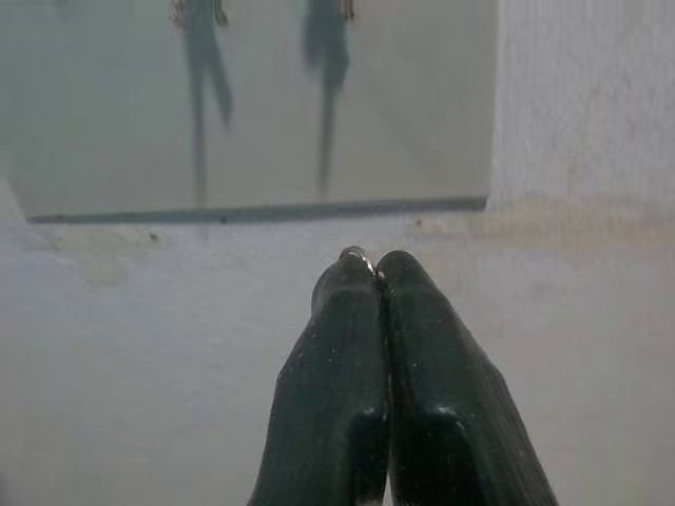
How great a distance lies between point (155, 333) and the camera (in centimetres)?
30.2

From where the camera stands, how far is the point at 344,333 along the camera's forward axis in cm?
6.6

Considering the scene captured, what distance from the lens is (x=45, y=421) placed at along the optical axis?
1.242 ft

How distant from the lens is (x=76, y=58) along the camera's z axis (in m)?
0.214

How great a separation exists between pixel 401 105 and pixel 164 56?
11.7cm

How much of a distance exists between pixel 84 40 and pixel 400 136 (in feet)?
0.533

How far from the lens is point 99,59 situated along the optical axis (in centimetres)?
21.2

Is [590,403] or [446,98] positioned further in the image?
[590,403]

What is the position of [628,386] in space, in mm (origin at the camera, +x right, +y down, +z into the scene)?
(176, 85, 257)

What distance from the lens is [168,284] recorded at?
277 millimetres

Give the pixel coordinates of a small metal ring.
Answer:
(370,268)

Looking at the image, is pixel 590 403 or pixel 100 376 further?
pixel 100 376

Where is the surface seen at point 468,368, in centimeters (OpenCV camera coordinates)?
(1.9, 1.8, 6.2)

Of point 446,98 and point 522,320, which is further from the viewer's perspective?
point 522,320

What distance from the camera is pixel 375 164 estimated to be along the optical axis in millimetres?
215

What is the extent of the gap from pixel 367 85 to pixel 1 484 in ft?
1.821

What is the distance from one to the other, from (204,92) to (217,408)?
23.6 centimetres

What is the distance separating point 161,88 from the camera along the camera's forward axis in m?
0.213
